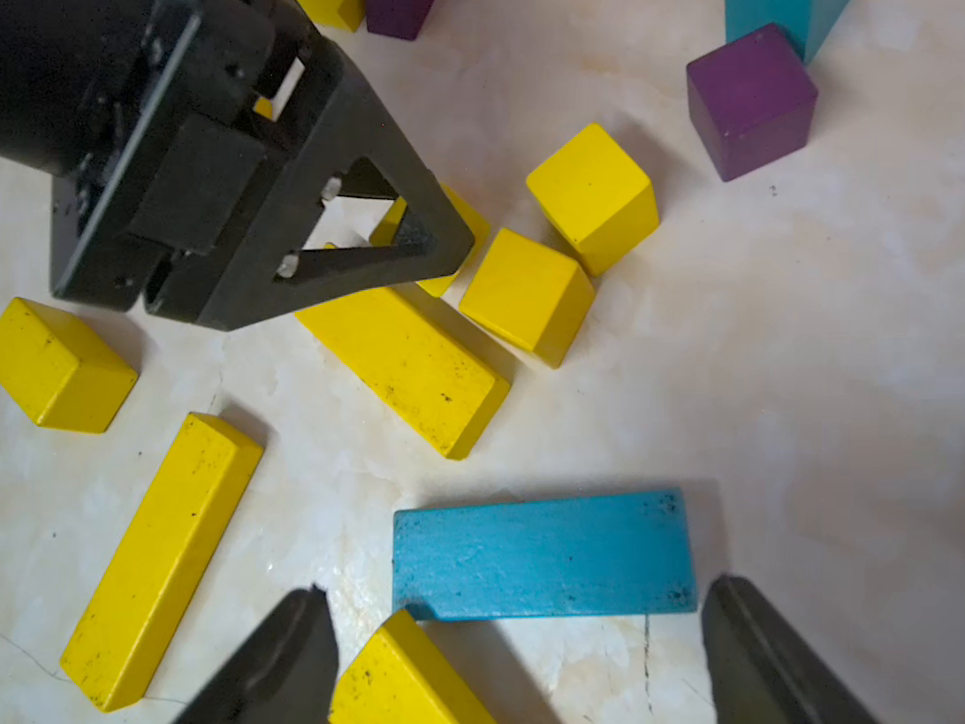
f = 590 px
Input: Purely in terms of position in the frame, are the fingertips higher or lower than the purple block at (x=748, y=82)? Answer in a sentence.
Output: The fingertips are lower in the frame.
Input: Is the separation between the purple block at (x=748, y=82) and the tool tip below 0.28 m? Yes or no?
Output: yes
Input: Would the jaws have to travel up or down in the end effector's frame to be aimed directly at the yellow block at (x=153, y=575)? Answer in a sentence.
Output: In the tool frame, pointing straight at the yellow block at (x=153, y=575) requires the gripper to move down.
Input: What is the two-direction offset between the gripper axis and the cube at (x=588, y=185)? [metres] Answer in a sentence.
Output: The alignment correction needed for the cube at (x=588, y=185) in the gripper's own frame is 0.021 m to the right and 0.029 m up.
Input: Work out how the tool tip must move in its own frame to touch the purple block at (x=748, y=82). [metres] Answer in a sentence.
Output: The fingertips will meet the purple block at (x=748, y=82) after a gripper-frame move of 0.069 m to the right, 0.057 m up and 0.127 m forward.
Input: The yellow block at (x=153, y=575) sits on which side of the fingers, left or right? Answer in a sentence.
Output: The yellow block at (x=153, y=575) is positioned to the gripper's left.
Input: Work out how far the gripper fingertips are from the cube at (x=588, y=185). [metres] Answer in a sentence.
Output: Right now, the cube at (x=588, y=185) is 0.124 m from the gripper tips.
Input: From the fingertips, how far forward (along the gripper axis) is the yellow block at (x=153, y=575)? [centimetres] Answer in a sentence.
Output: The axial distance from the jaws to the yellow block at (x=153, y=575) is 8.1 cm.
